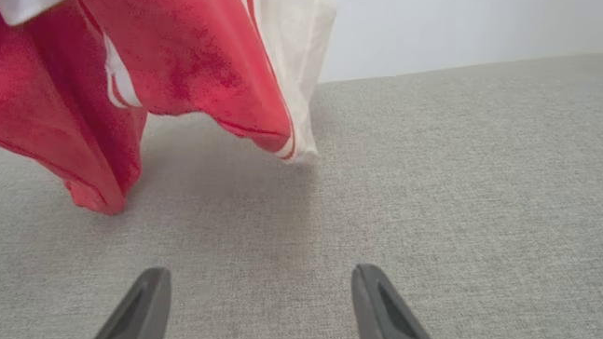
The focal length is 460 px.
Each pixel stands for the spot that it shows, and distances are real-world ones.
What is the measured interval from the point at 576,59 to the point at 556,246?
0.275 meters

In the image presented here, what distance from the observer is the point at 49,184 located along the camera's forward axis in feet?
0.977

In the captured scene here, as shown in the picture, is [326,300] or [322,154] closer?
[326,300]

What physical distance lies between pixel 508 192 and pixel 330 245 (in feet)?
0.325

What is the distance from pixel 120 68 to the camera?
0.153m

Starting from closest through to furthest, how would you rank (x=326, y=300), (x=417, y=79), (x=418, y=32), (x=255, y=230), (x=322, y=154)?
1. (x=326, y=300)
2. (x=255, y=230)
3. (x=322, y=154)
4. (x=417, y=79)
5. (x=418, y=32)

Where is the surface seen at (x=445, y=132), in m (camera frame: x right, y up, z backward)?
(0.091, 0.022, -0.307)

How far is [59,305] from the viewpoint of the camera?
0.648 ft

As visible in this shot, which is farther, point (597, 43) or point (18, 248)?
point (597, 43)

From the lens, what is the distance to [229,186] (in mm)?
272

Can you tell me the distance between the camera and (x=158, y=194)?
0.892ft

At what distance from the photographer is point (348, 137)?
0.314m

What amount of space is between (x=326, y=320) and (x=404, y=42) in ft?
1.564

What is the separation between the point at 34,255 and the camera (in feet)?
0.754

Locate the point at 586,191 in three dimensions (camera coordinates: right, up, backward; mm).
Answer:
(145, -11, -240)

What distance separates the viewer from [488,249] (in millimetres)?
207

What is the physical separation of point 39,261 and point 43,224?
34 millimetres

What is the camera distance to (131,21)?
0.142 meters

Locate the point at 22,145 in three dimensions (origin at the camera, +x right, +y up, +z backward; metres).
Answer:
(-0.114, 0.010, -0.186)

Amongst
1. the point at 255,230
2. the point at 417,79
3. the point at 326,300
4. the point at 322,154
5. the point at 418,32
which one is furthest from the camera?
the point at 418,32

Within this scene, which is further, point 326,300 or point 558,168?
point 558,168

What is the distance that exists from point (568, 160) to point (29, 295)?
294mm
